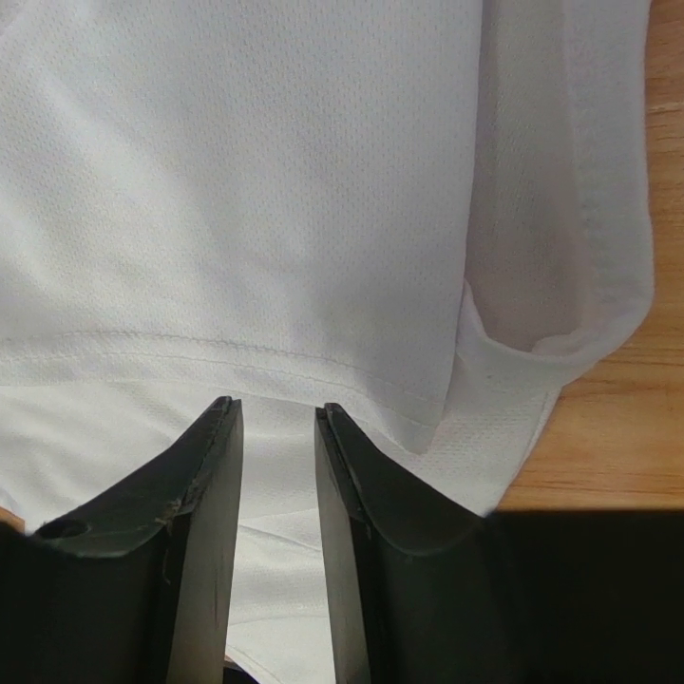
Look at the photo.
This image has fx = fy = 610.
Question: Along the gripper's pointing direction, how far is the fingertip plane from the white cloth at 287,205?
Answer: Still 3.6 centimeters.

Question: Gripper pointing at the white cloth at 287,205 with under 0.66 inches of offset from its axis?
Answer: no

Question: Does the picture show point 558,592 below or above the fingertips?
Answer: Point 558,592 appears below the fingertips in the picture.

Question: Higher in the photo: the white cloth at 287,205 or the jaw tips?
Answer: The white cloth at 287,205 is higher in the photo.

